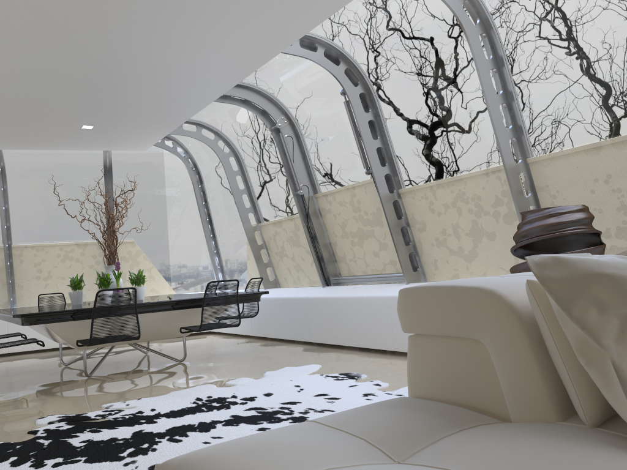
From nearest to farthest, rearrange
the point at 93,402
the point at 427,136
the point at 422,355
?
the point at 422,355 → the point at 93,402 → the point at 427,136

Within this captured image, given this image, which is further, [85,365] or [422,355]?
[85,365]

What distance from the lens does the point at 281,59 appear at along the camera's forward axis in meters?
5.86

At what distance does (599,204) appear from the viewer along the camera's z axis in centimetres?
419

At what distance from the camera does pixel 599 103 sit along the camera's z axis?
13.2 feet

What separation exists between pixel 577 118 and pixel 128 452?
3890 millimetres

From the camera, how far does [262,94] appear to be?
6716 millimetres

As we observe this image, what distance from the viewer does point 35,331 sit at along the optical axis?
8452 millimetres

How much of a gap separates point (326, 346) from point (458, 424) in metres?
5.36

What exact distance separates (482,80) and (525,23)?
522 mm

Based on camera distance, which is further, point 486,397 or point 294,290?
point 294,290

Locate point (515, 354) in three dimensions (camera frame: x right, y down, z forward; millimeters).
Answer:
(576, 341, 1546)

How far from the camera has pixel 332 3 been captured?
4.03 m

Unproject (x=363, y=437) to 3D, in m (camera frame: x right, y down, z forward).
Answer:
(0.13, 0.53, 1.43)

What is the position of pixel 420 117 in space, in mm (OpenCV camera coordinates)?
(1060, -1157, 5357)

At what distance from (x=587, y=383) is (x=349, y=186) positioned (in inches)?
200

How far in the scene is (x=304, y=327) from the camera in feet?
22.9

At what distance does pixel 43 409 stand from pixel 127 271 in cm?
519

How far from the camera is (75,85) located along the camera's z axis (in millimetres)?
5257

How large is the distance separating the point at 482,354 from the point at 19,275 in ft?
29.0

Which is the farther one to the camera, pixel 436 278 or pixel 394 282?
pixel 394 282

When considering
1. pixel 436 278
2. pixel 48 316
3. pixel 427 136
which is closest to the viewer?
pixel 48 316

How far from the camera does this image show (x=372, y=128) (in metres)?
5.84
